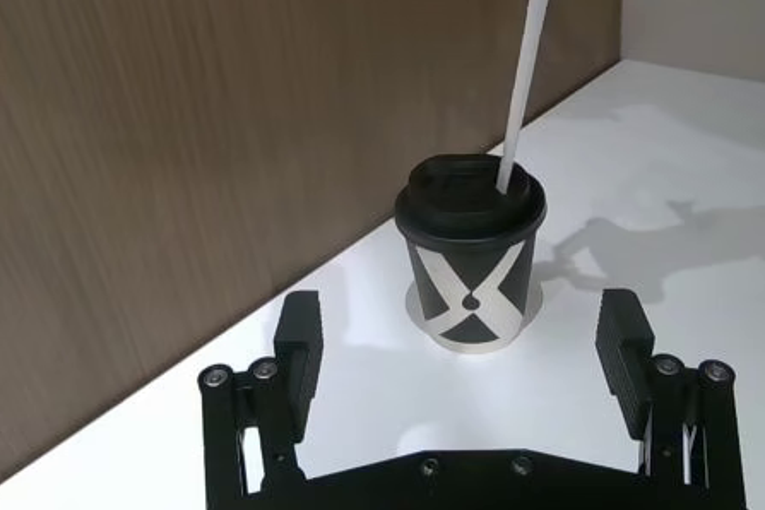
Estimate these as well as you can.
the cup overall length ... 12 cm
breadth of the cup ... 7 cm
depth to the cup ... 37 cm
